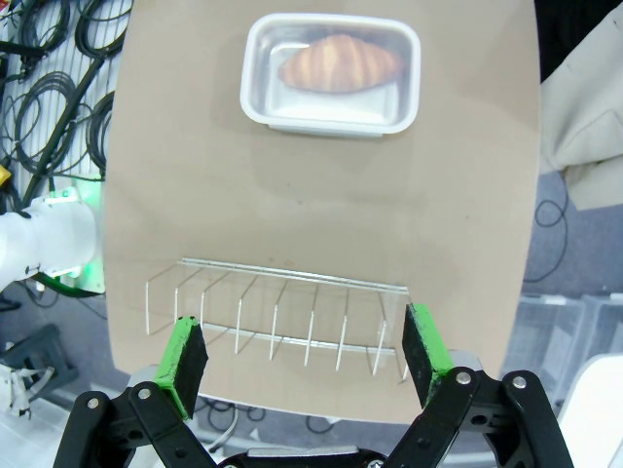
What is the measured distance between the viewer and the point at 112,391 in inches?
60.97

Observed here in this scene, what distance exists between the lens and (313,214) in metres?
0.431

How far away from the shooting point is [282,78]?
1.266 ft

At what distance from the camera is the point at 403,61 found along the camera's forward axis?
0.368 meters

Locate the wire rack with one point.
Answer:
(276,317)

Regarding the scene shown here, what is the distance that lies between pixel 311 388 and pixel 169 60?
496mm

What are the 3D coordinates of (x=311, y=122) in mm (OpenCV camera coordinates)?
(0, -127, 363)

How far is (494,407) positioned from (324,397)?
16.54 inches

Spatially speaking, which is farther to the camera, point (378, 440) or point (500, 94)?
point (378, 440)

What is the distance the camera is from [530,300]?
117.0cm

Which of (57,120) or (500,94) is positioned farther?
(57,120)

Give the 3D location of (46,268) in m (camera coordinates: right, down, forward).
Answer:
(-0.467, 0.048, 0.500)

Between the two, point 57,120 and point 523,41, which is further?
point 57,120

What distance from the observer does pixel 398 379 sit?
45.1 cm

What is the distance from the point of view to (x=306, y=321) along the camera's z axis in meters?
0.452

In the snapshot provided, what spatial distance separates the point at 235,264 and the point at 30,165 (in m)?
0.610

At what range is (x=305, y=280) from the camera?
443 millimetres

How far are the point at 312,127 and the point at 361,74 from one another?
0.085m
